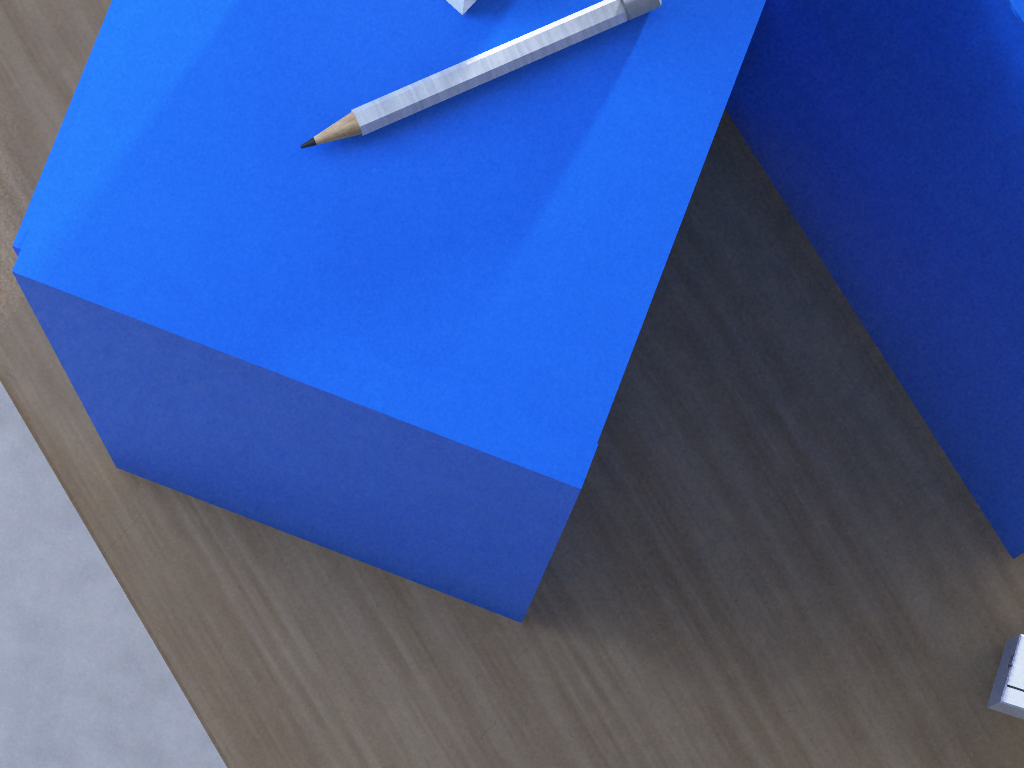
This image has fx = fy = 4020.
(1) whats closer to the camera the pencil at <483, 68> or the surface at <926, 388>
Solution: The pencil at <483, 68>.
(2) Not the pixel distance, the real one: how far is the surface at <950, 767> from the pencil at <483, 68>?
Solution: 70 cm.
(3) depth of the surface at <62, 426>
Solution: 207 cm.
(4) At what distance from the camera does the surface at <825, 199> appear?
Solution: 200 cm.
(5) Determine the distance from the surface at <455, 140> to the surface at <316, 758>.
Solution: 64 cm.
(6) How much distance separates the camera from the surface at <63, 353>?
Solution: 167 cm.
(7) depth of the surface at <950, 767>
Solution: 206 cm.
